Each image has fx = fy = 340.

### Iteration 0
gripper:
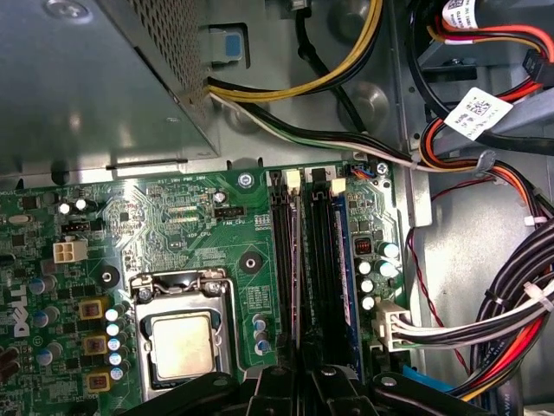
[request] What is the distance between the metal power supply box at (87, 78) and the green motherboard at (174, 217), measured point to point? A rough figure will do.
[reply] 11 centimeters
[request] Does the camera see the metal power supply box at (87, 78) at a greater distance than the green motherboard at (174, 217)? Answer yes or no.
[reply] No

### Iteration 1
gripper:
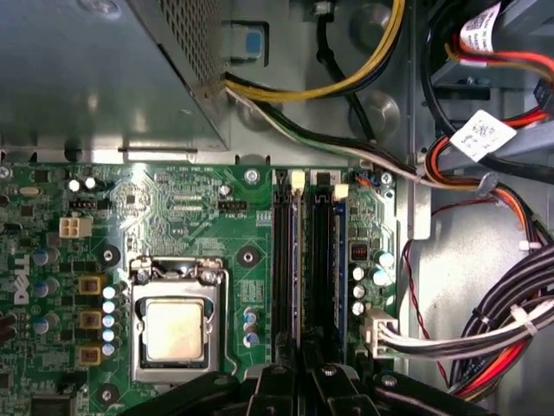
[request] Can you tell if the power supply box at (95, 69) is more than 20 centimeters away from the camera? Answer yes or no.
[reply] No
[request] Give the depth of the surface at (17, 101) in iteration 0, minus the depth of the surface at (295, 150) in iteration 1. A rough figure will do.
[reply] -11 centimeters

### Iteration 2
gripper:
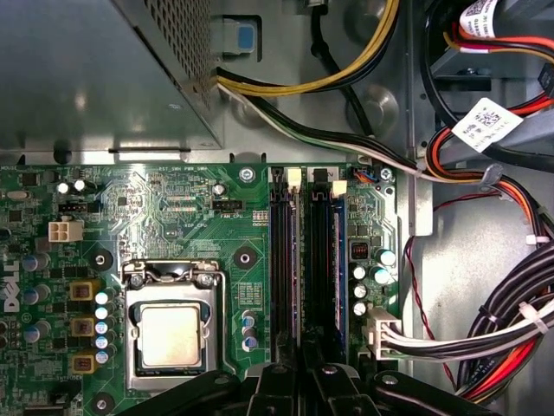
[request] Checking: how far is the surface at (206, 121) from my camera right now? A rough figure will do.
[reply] 14 centimeters
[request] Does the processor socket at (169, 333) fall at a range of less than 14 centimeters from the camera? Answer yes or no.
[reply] No
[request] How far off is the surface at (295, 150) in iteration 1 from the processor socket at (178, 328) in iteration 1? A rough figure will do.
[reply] 11 centimeters
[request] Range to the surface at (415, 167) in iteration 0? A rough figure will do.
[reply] 17 centimeters
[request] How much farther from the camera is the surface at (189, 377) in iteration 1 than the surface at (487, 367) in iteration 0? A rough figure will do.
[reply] 5 centimeters
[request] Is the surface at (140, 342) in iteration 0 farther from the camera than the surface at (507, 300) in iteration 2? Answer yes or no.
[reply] Yes
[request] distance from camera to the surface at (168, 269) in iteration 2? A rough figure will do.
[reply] 18 centimeters
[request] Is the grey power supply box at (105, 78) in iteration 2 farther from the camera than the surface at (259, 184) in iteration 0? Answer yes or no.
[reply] No
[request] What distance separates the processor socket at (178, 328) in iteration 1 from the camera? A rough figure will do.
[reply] 18 centimeters
